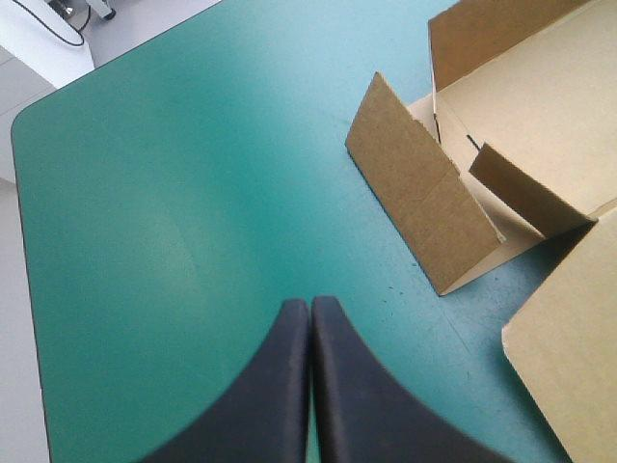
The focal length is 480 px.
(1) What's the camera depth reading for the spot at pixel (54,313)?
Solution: About 0.531 m.
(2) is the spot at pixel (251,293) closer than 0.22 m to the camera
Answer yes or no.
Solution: No.
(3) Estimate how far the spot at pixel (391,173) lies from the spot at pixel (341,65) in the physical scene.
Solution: About 0.173 m.
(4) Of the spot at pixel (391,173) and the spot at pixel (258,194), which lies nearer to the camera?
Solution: The spot at pixel (391,173).
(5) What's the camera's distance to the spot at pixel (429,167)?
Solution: About 0.380 m.
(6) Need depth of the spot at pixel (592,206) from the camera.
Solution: About 0.411 m.
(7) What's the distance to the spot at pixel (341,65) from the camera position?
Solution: About 0.540 m.
